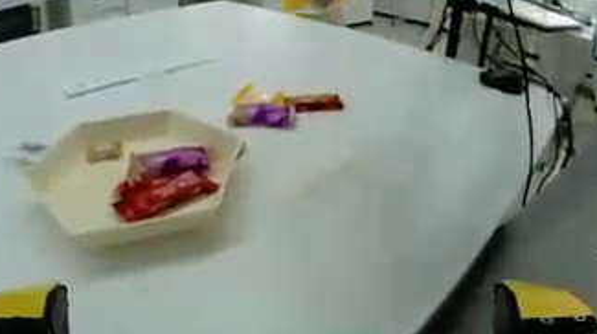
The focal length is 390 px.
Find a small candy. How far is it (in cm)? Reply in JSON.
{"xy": [248, 114], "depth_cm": 48.2}
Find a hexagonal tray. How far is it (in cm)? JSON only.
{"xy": [72, 188], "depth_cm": 33.8}
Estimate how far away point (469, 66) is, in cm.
78.3
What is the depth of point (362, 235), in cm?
31.0
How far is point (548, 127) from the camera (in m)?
0.52
